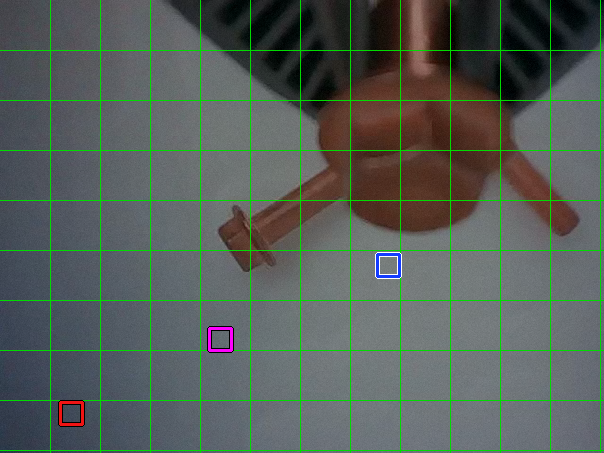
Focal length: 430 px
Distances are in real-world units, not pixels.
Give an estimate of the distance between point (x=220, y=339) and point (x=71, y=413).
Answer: 4.9 inches.
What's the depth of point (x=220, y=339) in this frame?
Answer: 11.6 inches.
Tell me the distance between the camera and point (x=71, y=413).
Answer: 12.1 inches.
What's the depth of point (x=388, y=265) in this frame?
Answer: 11.0 inches.
